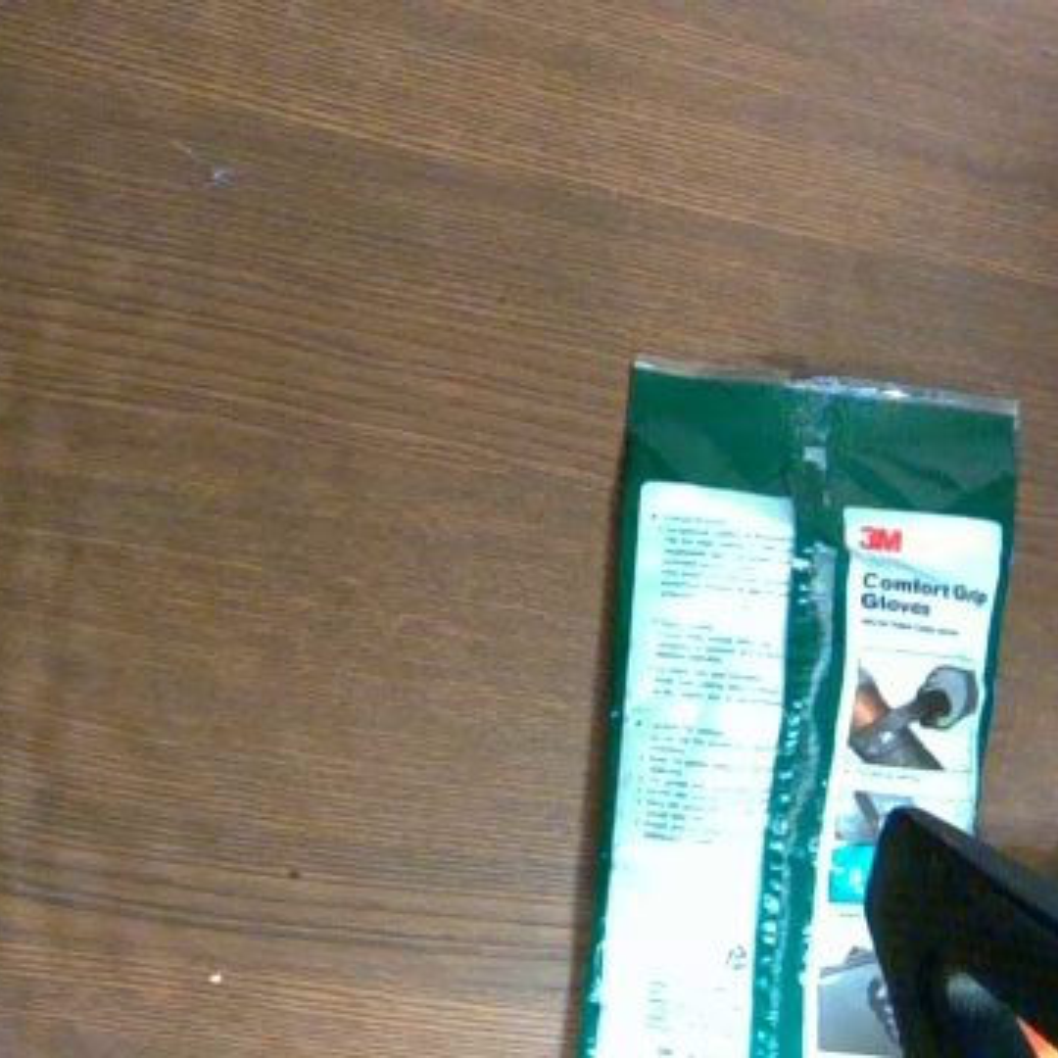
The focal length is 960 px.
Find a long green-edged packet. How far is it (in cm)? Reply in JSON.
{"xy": [824, 486], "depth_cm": 32.6}
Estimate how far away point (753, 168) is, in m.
0.342
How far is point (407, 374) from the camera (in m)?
0.326
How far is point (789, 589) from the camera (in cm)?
31.8
